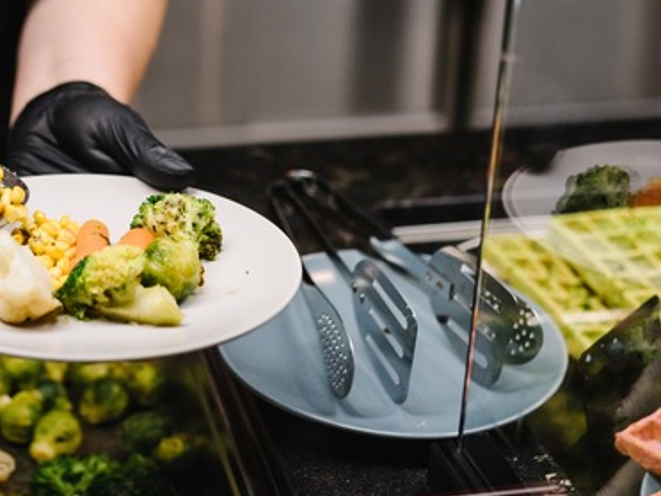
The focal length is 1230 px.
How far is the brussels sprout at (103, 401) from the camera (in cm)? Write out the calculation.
Edge pixels: (77, 402), (130, 402)
Physical span: about 5.3 cm
Span in pixels = 130 - 77 = 53 px
Depth = focal length * physical span / span in pixels = 1230 * 5.3 / 53 = 123.0 cm
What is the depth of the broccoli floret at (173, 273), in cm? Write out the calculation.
Edge pixels: (178, 238), (178, 302)
Physical span: about 4.8 cm
Span in pixels = 302 - 238 = 64 px
Depth = focal length * physical span / span in pixels = 1230 * 4.8 / 64 = 92.2 cm
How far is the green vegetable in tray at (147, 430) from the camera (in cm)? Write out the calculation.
Edge pixels: (119, 431), (169, 431)
Physical span: about 4.8 cm
Span in pixels = 169 - 119 = 50 px
Depth = focal length * physical span / span in pixels = 1230 * 4.8 / 50 = 118.1 cm
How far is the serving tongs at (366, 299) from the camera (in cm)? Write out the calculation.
Edge pixels: (316, 176), (389, 397)
Physical span: about 19.9 cm
Span in pixels = sqrt((389 - 316)^2 + (397 - 176)^2) = 233 px
Depth = focal length * physical span / span in pixels = 1230 * 19.9 / 233 = 105.1 cm
